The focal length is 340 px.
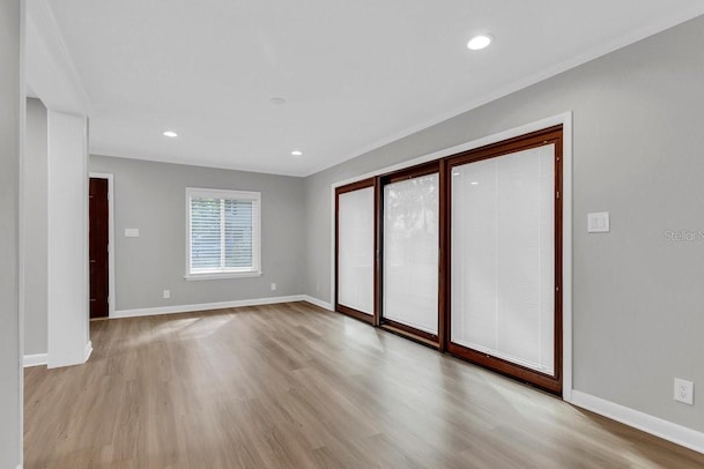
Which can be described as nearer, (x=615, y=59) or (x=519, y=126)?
(x=615, y=59)

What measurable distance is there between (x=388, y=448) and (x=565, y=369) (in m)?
1.51

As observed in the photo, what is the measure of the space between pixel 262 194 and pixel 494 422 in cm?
536

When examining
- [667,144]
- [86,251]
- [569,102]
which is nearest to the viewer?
[667,144]

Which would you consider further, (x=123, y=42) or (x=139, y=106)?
(x=139, y=106)

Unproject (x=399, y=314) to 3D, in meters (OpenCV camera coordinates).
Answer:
(0.62, 1.04, 4.47)

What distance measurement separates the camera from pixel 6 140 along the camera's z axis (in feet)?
4.86

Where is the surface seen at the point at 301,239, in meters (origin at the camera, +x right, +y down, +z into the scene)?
(-1.02, 0.11, 6.90)

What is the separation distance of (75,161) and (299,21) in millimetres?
2647

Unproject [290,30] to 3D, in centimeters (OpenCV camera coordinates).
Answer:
(-39, -129, 219)

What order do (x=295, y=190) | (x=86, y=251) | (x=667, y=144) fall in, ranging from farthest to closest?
(x=295, y=190)
(x=86, y=251)
(x=667, y=144)

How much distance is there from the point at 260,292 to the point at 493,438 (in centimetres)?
509

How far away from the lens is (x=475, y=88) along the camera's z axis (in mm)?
3016

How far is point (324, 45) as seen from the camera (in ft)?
7.75

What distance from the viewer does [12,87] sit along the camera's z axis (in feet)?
5.01

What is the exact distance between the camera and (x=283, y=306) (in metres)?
6.20

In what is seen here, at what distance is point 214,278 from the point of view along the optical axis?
19.8 ft

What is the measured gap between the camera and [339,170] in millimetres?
5698

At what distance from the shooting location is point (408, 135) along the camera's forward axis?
4153 millimetres

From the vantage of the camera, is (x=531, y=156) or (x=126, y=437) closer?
(x=126, y=437)

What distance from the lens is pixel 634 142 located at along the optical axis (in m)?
2.23

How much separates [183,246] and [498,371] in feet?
16.6

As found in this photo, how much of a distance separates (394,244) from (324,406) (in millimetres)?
2456
